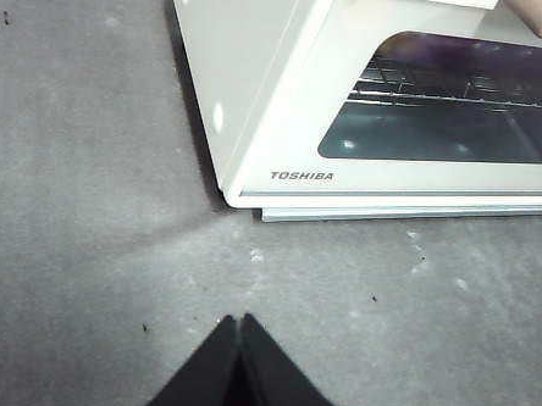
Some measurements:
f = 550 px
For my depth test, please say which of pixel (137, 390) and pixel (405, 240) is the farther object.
pixel (405, 240)
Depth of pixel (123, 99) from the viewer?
39.1cm
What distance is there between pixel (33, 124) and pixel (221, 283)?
16.0cm
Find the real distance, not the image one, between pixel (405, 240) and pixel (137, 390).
21.4cm
